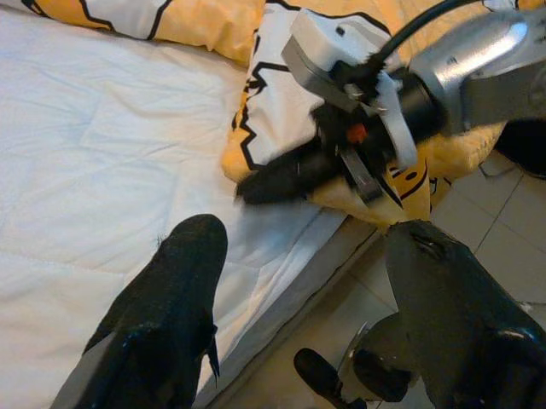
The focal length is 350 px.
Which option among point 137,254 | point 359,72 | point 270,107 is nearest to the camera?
point 359,72

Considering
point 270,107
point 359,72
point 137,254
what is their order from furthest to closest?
point 270,107, point 137,254, point 359,72

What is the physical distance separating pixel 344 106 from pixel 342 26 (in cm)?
4.8

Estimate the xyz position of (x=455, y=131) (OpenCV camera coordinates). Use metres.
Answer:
(0.116, -0.048, 0.222)

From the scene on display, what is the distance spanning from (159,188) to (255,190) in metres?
0.078

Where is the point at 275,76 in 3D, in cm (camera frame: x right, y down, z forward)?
(0.0, -12.0, 31.9)

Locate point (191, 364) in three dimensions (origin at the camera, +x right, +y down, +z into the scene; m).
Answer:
(-0.017, 0.032, 0.071)

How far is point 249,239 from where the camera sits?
0.280 metres

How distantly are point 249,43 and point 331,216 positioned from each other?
19.9cm

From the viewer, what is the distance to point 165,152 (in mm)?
298

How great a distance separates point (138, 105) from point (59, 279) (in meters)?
0.172

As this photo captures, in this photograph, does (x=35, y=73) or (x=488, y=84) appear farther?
(x=35, y=73)

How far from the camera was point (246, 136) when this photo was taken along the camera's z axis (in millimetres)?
291

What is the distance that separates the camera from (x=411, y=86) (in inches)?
8.52

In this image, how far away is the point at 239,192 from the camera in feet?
0.892

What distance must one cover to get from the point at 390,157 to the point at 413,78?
0.051m

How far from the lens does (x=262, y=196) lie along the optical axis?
26.5cm

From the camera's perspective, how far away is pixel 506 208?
1.117 meters

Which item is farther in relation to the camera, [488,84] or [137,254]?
[137,254]

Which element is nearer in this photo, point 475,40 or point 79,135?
point 475,40

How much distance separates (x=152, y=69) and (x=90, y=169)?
0.436ft

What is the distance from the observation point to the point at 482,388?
2.50 inches

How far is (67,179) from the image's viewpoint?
26.8 centimetres
